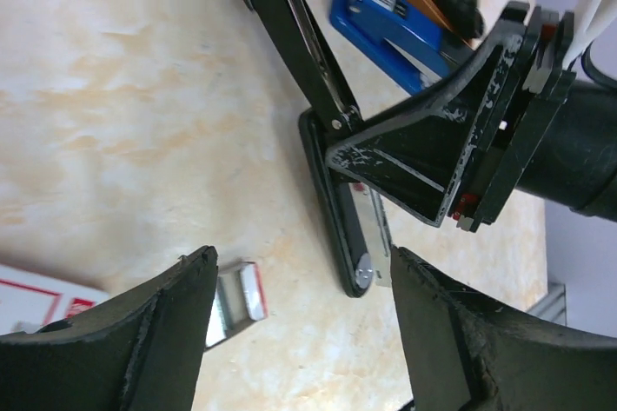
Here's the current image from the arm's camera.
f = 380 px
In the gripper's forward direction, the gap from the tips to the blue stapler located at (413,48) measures 21.8 centimetres.
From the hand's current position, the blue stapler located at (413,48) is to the right.
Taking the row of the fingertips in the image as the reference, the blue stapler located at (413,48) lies above it.
